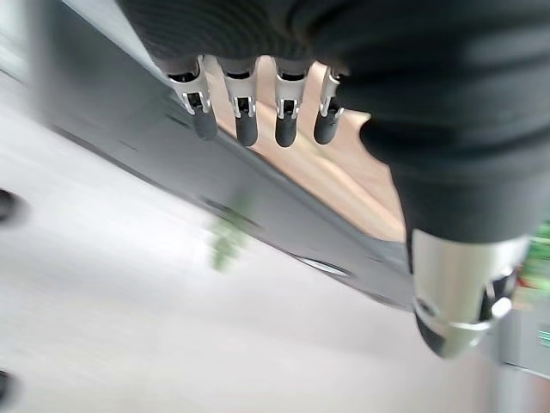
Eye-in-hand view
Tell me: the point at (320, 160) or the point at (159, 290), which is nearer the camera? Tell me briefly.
The point at (320, 160) is closest.
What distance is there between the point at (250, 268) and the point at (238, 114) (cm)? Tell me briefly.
About 76.5 centimeters apart.
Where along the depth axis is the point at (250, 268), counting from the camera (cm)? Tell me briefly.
The point at (250, 268) sits about 88.9 centimeters away.
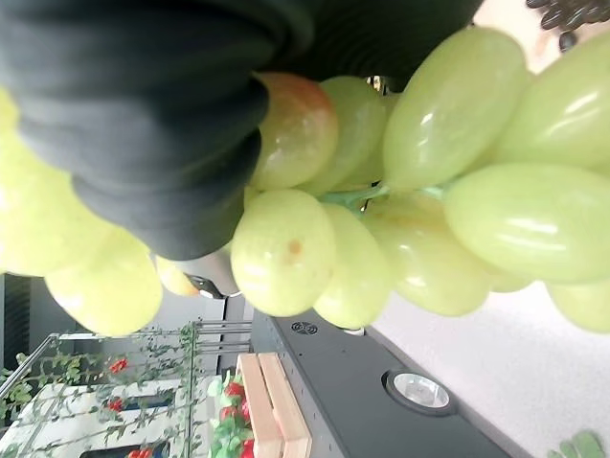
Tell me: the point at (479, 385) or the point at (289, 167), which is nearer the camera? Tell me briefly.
The point at (289, 167) is closest.
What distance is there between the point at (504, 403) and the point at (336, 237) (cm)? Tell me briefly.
About 104.6 centimeters apart.
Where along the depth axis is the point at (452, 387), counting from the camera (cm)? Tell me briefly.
The point at (452, 387) sits about 99.4 centimeters away.
